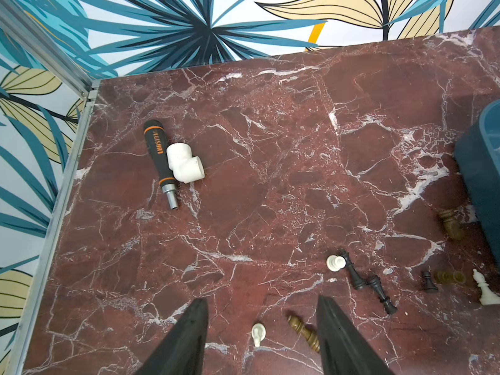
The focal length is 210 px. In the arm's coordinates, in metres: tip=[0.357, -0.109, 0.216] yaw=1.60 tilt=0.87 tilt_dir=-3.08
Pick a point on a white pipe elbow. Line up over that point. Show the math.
White pipe elbow: pixel (184, 162)
Where the gripper would land: (268, 289)
Offset right in the image ≈ -0.126 m
Offset up in the image ≈ 0.168 m
Image right, in the arm's axes = (cos(yaw), sin(yaw)) = (cos(1.60), sin(1.60)) = (-0.029, 1.000)
Image up, in the arm's axes = (-sin(yaw), cos(yaw)) = (-1.000, -0.029)
Move = offset right × image right + offset up × image up = -0.126 × (-0.029, 1.000) + 0.168 × (-1.000, -0.029) = (-0.164, -0.131) m
Target = tip + move = (0.357, -0.109) + (-0.164, -0.131) = (0.193, -0.240) m
Length of the move = √((-0.164)² + (-0.131)²) = 0.210 m
Already lined up (within 0.02 m)? 0.210 ≥ 0.02, so no
